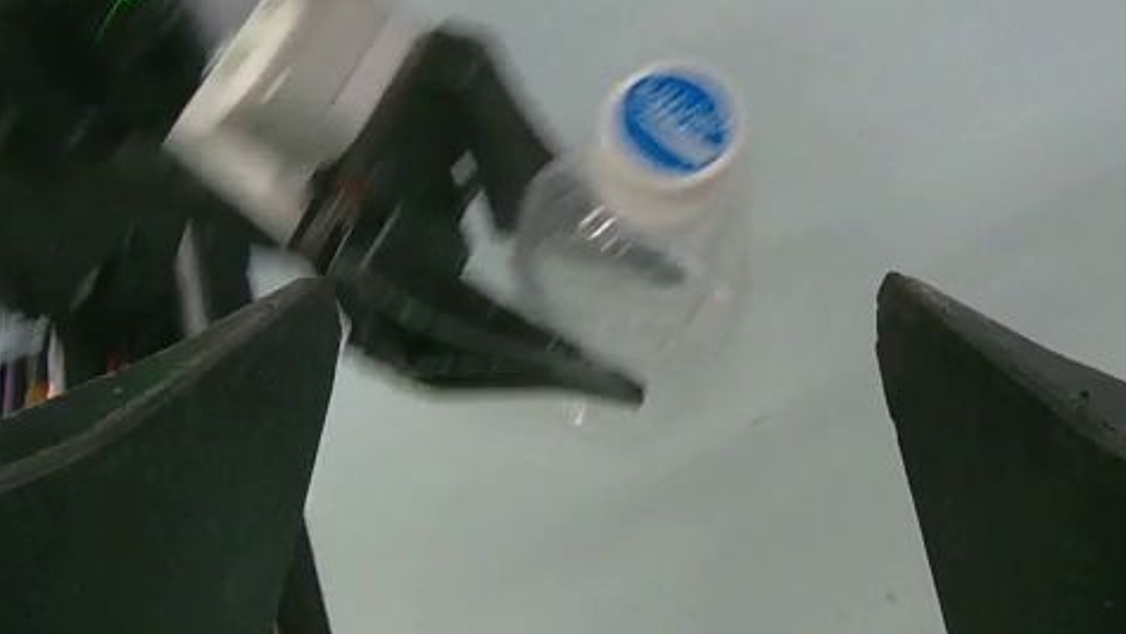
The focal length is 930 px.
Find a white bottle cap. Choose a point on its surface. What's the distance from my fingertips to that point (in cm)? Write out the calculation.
Where the fingertips would meet: at (604, 291), depth ~ 14.9 cm
White bottle cap: at (666, 150), depth ~ 19.4 cm
Forward = object depth - fingertip depth = 19.4 - 14.9 = 4.5 cm
Right of the fingertips ~ 1.3 cm
Down from the fingertips ~ -2.4 cm
Distance = sqrt(forward**2 + right**2 + down**2) = sqrt(4.5**2 + 1.3**2 + (-2.4)**2) = 5.3 cm
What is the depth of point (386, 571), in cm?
46.1
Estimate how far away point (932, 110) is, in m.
0.626
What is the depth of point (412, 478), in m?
0.491
